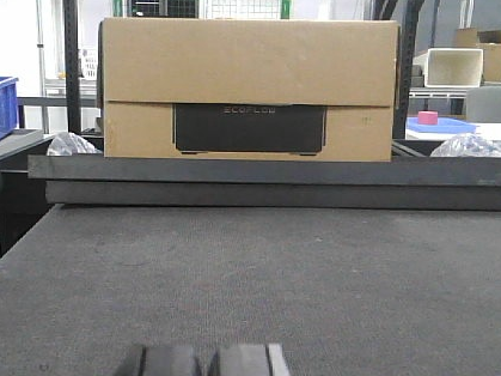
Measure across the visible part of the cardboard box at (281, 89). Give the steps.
Real span ≈ 45.7 cm
Endpoints: (104, 87), (394, 91)
Apparent span = √((394 − 104)² + (91 − 87)²) = 290 px
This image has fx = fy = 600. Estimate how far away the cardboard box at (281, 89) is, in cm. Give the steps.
Distance = focal length × real span ÷ apparent span = 600 × 45.7 ÷ 290 = 94.6 cm
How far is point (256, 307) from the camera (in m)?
0.588
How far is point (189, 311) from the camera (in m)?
0.572
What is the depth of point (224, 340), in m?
0.509
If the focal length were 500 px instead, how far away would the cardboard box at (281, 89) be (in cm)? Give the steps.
Distance = focal length × real span ÷ apparent span = 500 × 45.7 ÷ 290 = 78.8 cm
